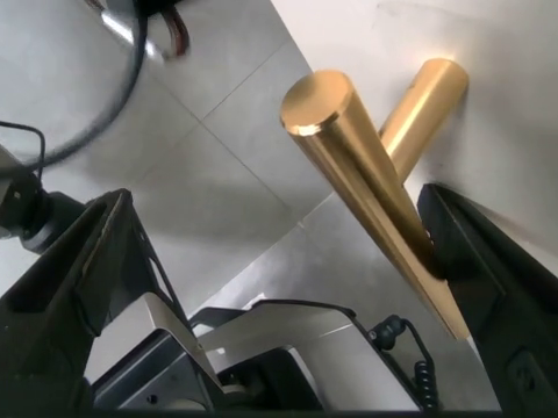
The z-distance from the camera to pixel column 120, row 105 is 0.60 metres.
Taking depth into account, pixel column 120, row 105 and pixel column 145, row 117 are 0.05 metres apart.
Pixel column 231, row 21 and pixel column 226, row 220 are 0.42 metres apart.
Along the viewing axis, pixel column 214, row 206 lies beyond pixel column 231, row 21 by 0.24 metres.
The estimated depth of pixel column 250, row 267 from the camera is 0.93 metres.
The camera is separated from pixel column 145, row 117 by 0.63 metres.
The actual distance between pixel column 174, row 336 and pixel column 214, row 206 is close to 0.45 metres.
